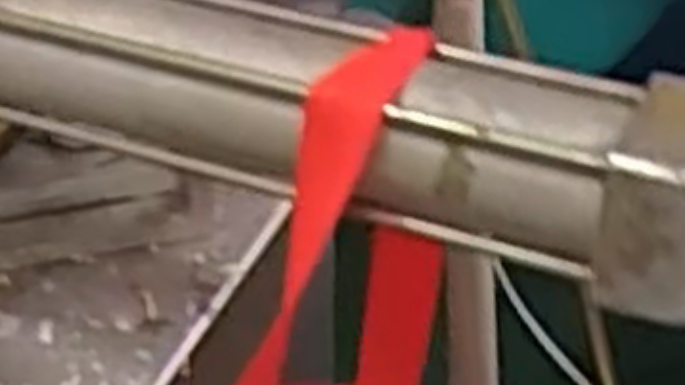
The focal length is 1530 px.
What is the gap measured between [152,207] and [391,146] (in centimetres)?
24.0

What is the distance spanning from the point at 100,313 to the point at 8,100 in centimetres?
14.7

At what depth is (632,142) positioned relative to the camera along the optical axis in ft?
1.319

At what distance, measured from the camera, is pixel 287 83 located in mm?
434

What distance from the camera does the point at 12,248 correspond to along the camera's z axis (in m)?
0.632

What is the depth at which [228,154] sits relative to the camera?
1.499 feet

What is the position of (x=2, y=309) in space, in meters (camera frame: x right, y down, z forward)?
(-0.139, 0.048, 0.620)

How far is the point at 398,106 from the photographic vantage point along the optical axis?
16.76 inches

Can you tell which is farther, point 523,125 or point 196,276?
point 196,276

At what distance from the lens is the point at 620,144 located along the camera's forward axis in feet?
1.320

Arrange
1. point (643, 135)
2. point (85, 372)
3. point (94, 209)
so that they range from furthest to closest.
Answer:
point (94, 209)
point (85, 372)
point (643, 135)

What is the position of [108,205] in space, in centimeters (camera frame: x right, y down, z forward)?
(-10.1, 0.6, 65.0)

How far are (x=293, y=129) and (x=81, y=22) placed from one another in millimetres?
78

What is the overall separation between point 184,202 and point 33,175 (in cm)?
7.8

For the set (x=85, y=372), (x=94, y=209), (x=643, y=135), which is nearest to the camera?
(x=643, y=135)

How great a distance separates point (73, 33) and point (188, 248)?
0.194 meters

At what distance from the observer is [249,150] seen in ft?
1.482

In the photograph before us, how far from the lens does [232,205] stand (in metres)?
0.657

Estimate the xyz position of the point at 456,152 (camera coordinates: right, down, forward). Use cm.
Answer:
(3.1, -1.1, 42.1)

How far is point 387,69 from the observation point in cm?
43.2

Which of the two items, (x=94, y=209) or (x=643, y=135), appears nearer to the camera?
(x=643, y=135)

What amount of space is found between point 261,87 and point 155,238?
21.7 cm
